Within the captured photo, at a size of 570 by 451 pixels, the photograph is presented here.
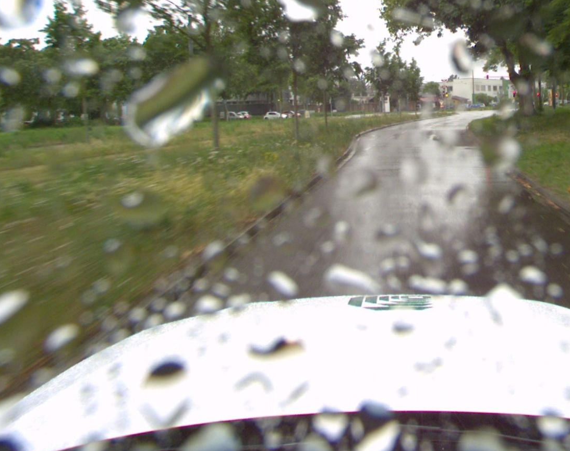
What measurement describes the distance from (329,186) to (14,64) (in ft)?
168

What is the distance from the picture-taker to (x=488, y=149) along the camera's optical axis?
16065 mm

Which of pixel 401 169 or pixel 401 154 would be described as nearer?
pixel 401 169

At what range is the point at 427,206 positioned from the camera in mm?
7409

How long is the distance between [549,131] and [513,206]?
11852 mm

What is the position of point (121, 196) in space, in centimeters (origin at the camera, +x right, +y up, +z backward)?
(-172, 36, -604)

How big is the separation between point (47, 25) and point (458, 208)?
67.2 ft

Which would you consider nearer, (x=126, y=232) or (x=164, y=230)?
(x=126, y=232)

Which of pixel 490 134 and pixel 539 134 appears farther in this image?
pixel 490 134

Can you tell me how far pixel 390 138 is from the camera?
23841 millimetres

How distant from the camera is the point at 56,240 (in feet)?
17.4

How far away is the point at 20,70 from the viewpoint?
5140 centimetres

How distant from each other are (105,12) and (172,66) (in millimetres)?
62152

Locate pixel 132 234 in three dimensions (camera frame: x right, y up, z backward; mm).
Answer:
(-1255, -31, -4815)

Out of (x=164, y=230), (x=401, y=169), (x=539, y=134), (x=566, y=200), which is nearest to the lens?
(x=164, y=230)

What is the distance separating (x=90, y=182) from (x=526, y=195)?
6.75 metres

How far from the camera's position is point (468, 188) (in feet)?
29.3

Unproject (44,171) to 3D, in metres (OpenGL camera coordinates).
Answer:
(-6.17, 1.52, -14.82)

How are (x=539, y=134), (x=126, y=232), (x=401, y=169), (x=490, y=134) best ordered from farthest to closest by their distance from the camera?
(x=490, y=134) > (x=539, y=134) > (x=401, y=169) > (x=126, y=232)

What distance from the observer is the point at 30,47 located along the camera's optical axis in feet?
181

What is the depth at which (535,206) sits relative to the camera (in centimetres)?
709

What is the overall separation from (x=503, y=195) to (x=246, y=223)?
444 centimetres

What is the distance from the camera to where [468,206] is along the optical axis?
734cm
